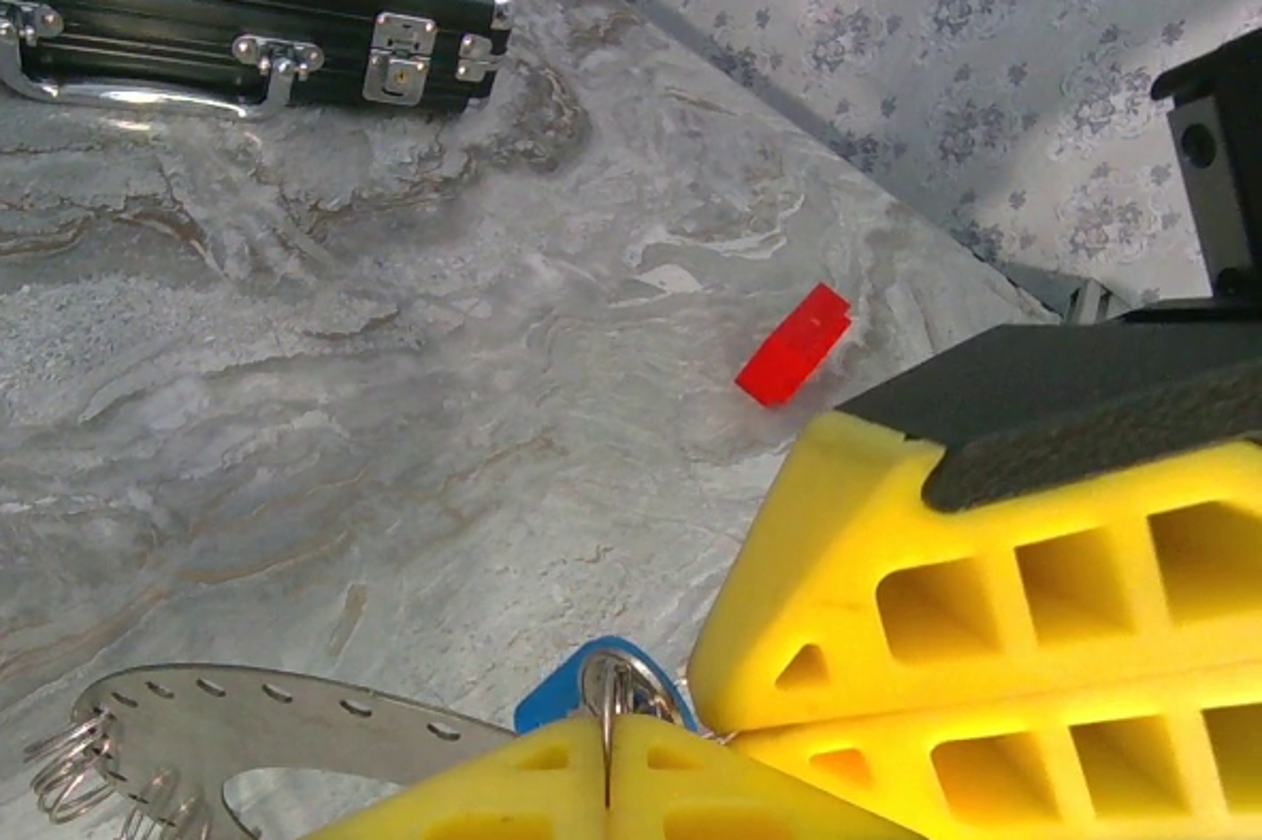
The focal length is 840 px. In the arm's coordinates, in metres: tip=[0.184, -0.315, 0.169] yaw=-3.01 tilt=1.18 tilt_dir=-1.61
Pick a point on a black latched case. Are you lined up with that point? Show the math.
Black latched case: at (227, 24)
Spot straight below the gripper: below the picture
Offset right in the picture ~ -0.118 m
Offset up in the picture ~ 0.307 m
Picture right, in the arm's axes = (cos(yaw), sin(yaw)) = (cos(-3.01), sin(-3.01)) = (-0.991, -0.131)
Picture up, in the arm's axes = (-sin(yaw), cos(yaw)) = (0.131, -0.991)
Move = offset right * picture right + offset up * picture up = -0.118 * (-0.991, -0.131) + 0.307 * (0.131, -0.991) = (0.157, -0.289) m
Goal = tip + move = (0.184, -0.315) + (0.157, -0.289) = (0.341, -0.604) m
Length of the move = sqrt(0.157**2 + (-0.289)**2) = 0.329 m
Lined up (within 0.02 m)? 0.329 >= 0.02, so no
